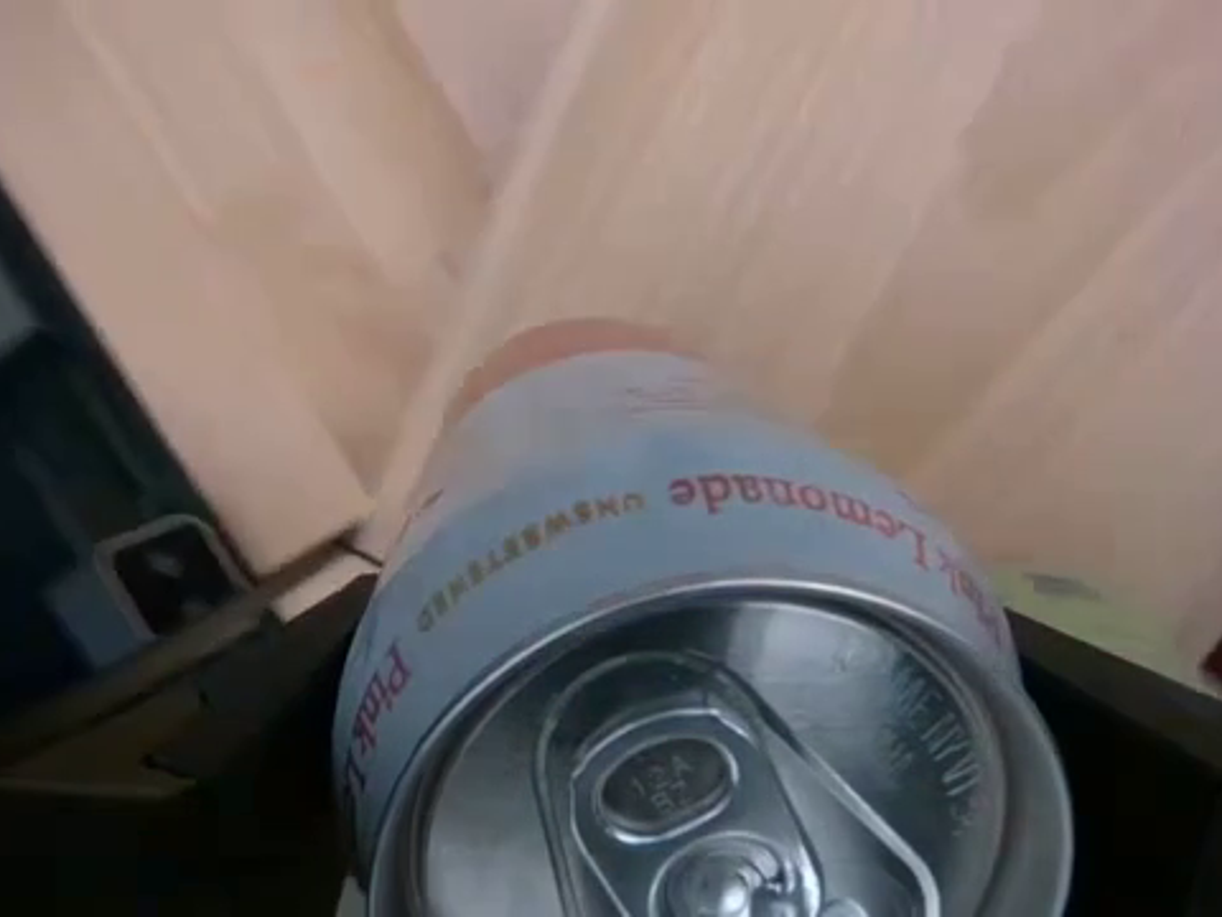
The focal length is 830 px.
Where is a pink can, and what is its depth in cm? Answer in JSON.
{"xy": [701, 689], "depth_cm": 6.9}
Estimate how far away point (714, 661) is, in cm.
6.8
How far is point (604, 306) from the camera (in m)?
0.20
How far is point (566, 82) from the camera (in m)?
0.19
